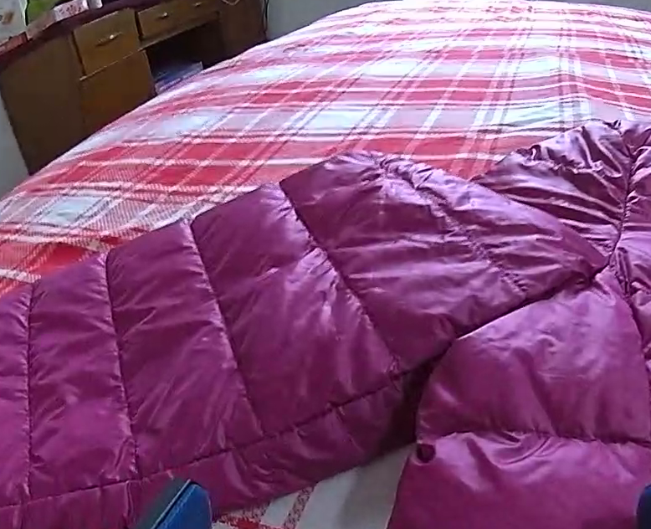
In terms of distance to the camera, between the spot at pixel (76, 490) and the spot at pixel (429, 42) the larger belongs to the spot at pixel (429, 42).
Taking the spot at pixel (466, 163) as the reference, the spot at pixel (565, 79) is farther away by 0.119 m.
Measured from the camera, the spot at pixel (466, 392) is 0.130 m away.
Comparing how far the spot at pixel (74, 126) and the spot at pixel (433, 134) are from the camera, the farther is the spot at pixel (74, 126).
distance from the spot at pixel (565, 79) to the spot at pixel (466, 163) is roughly 0.215 m
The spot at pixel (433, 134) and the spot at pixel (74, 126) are 1.570 m apart.
